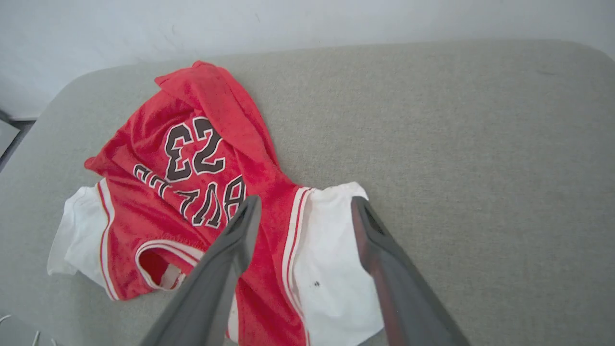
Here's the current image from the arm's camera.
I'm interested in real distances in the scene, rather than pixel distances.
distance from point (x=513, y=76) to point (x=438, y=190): 7.9 inches
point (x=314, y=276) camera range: 7.9 inches
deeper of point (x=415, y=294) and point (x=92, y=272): point (x=92, y=272)
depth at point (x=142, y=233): 10.0 inches
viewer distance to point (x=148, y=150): 12.6 inches
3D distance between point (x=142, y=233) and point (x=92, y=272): 3.9 inches
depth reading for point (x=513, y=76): 11.4 inches
